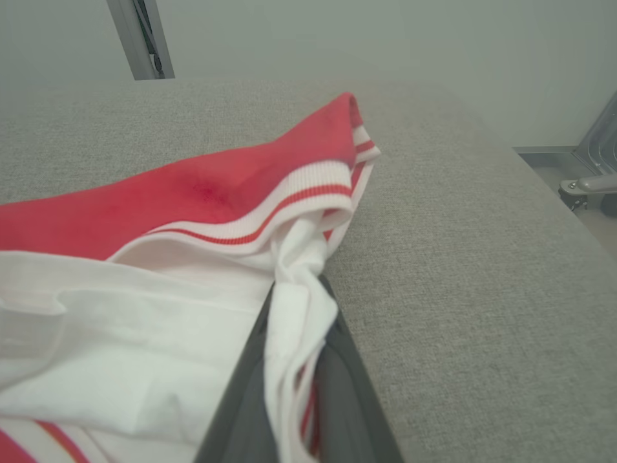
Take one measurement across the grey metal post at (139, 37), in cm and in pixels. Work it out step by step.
Physical size: about 7.2 cm
Endpoints: (121, 42), (163, 31)
Size in the image = sqrt((163 - 121)^2 + (42 - 31)^2) = 43 px
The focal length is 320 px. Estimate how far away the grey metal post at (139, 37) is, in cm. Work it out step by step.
Depth = focal length * physical size / size in the image = 320 * 7.2 / 43 = 53.6 cm
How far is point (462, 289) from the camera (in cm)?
14.9
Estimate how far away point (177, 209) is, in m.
0.161
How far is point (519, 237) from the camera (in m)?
0.175
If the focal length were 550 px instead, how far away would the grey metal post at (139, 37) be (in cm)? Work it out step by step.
Depth = focal length * physical size / size in the image = 550 * 7.2 / 43 = 92.1 cm
